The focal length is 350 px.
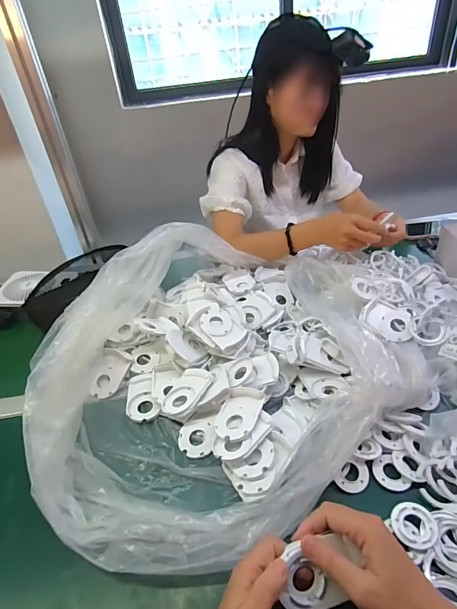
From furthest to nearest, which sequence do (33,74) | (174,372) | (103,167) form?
(103,167) → (33,74) → (174,372)

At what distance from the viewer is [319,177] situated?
995mm

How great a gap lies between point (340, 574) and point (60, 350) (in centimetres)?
41.2

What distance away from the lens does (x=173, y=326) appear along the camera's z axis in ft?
2.070

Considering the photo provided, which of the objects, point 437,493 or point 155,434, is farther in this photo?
point 155,434

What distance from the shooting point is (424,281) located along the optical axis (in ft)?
2.056

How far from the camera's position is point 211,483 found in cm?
43.8

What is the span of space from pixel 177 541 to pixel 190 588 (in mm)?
44

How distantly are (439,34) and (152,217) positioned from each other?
1.479 m

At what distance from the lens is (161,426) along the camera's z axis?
51.4 cm

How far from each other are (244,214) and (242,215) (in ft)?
0.104

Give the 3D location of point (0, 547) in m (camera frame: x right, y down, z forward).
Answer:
(-0.265, 0.282, 0.410)

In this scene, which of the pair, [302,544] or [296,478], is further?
[296,478]

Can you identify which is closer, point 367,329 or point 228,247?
point 367,329

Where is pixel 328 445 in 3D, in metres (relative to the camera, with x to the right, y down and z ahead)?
(0.118, 0.168, 0.420)

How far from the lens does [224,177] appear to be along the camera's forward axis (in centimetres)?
89.6

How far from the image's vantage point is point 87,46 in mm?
1302

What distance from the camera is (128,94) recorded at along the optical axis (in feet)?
4.860

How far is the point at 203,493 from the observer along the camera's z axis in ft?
1.398

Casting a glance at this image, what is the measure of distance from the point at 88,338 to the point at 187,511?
0.287m

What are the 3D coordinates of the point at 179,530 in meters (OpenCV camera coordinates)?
(-0.052, 0.242, 0.379)

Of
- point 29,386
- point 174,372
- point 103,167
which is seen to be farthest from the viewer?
point 103,167

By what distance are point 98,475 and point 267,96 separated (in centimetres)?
85.9
